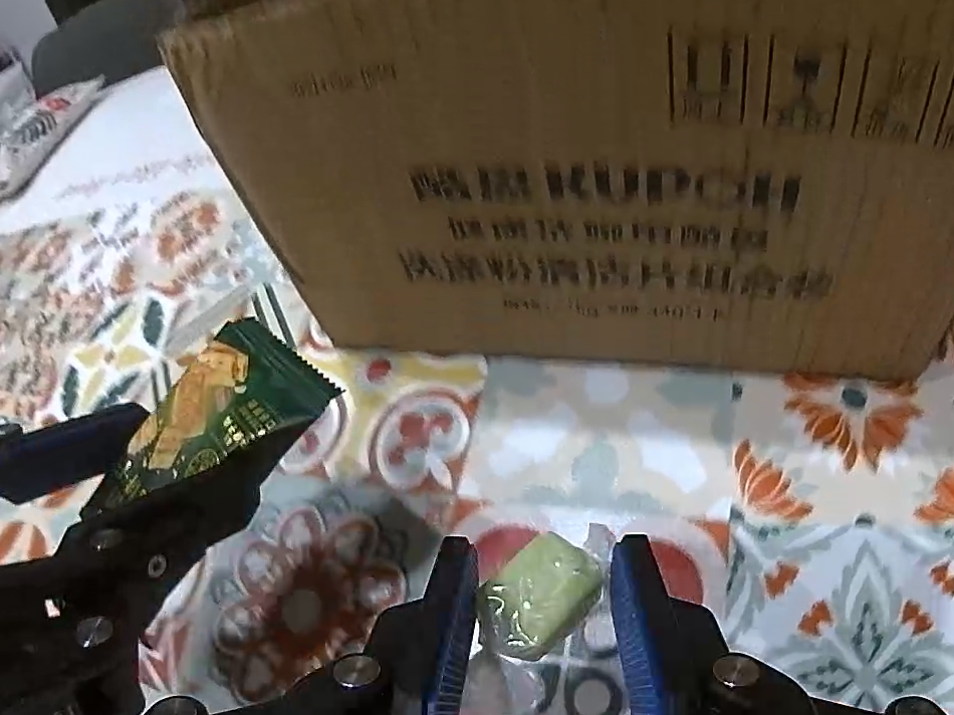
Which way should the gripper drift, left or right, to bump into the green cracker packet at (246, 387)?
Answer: left
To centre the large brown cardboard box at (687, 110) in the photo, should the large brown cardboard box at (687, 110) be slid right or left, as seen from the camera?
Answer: left
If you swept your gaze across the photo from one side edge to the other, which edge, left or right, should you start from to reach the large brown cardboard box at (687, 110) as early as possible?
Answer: right
